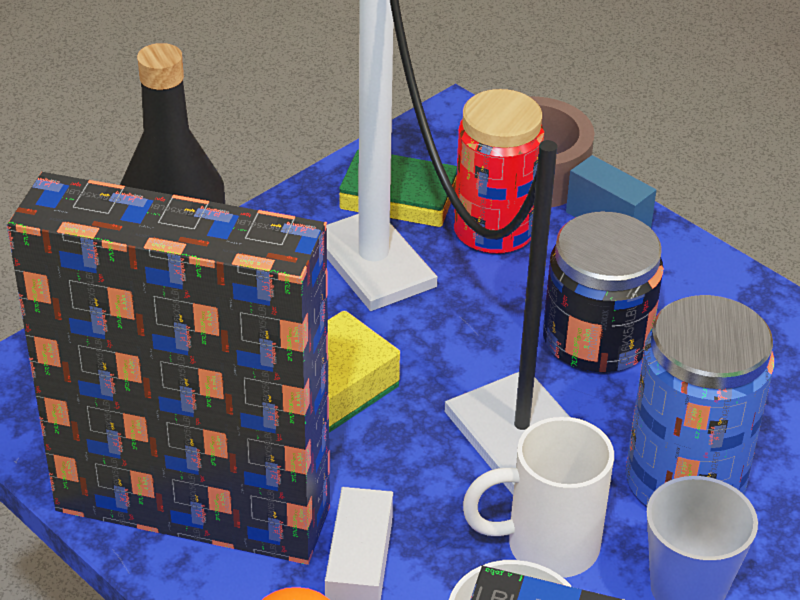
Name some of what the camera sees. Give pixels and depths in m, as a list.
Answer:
- jar (602, 291): 1.338 m
- sponge (407, 190): 1.525 m

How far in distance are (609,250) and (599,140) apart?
135.0 cm

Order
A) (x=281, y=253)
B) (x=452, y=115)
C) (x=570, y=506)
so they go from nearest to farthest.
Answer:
(x=281, y=253) < (x=570, y=506) < (x=452, y=115)

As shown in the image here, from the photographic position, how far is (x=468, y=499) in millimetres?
1213

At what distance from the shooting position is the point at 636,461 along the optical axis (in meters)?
1.28

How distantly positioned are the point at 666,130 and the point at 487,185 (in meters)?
1.31

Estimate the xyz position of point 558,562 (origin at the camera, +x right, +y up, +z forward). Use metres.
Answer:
(0.111, -0.184, 1.230)

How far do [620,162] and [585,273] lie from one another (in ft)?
4.37

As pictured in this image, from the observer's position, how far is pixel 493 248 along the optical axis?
1491 millimetres

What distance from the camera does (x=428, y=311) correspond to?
1.45m

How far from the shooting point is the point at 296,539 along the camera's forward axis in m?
1.23

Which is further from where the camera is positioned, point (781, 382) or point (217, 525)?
point (781, 382)

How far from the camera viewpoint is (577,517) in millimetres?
1200

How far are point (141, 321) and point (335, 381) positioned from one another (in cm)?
24.0

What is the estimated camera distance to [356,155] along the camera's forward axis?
5.119 feet

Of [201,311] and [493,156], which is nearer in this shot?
[201,311]

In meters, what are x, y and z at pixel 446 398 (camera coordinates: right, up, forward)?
(0.036, -0.077, 1.372)

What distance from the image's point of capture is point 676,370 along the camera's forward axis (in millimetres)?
1193
